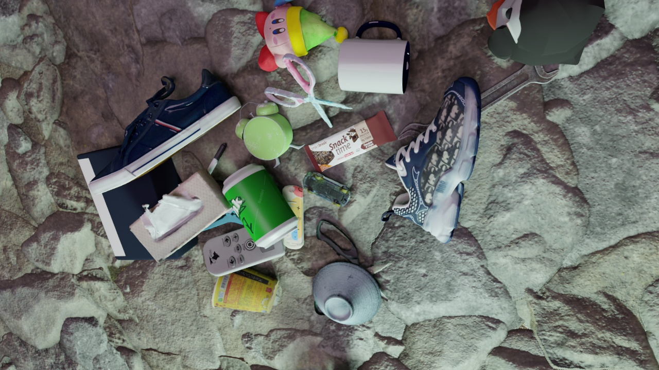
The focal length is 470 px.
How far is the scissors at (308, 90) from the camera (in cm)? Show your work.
Edges: (288, 53), (346, 109)
Actual span across the line of sight ~ 13.0 cm
Span in the image = sqrt((346 - 288)**2 + (109 - 53)**2) = 81 px
Depth = focal length * actual span / span in the image = 470 * 13.0 / 81 = 75.4 cm
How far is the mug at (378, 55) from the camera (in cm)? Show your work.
Edges: (373, 20), (373, 93)
Actual span across the line of sight ~ 11.1 cm
Span in the image = 93 - 20 = 73 px
Depth = focal length * actual span / span in the image = 470 * 11.1 / 73 = 71.5 cm
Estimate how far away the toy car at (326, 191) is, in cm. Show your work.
Edges: (303, 177), (349, 199)
Actual span across the line of sight ~ 9.1 cm
Span in the image = sqrt((349 - 303)**2 + (199 - 177)**2) = 51 px
Depth = focal length * actual span / span in the image = 470 * 9.1 / 51 = 83.9 cm
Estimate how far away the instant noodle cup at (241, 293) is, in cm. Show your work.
Edges: (213, 290), (276, 290)
Actual span across the line of sight ~ 12.5 cm
Span in the image = 276 - 213 = 63 px
Depth = focal length * actual span / span in the image = 470 * 12.5 / 63 = 93.3 cm
